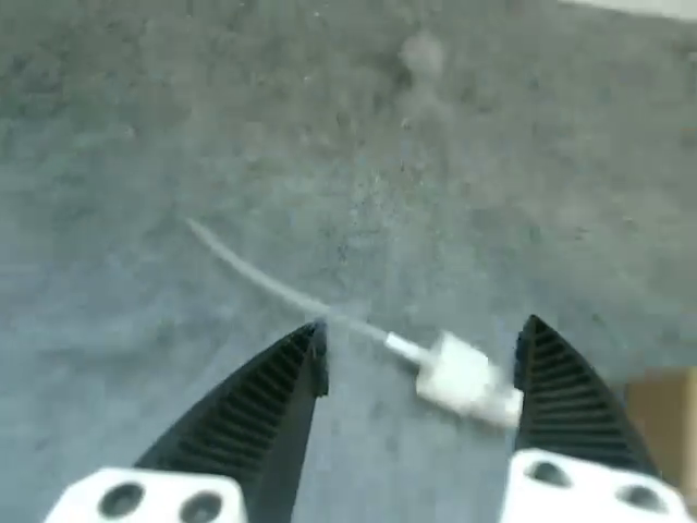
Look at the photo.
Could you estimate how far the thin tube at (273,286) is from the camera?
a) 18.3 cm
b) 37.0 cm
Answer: a
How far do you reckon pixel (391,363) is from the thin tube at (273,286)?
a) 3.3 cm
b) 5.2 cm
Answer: b
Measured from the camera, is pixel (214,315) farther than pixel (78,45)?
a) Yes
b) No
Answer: b
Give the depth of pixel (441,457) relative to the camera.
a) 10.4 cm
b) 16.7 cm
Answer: b
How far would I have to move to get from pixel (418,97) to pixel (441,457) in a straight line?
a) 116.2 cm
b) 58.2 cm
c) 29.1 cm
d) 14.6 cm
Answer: d
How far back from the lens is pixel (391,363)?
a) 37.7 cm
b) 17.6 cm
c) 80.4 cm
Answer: b
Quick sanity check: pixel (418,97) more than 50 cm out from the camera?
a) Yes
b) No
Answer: b
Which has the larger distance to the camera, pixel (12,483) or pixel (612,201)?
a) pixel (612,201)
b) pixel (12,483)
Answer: a
